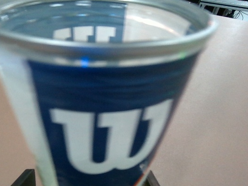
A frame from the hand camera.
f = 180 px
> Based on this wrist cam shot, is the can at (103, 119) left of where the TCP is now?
no
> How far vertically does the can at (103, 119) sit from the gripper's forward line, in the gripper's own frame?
up by 6.3 centimeters
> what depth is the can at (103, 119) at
10.2 centimeters
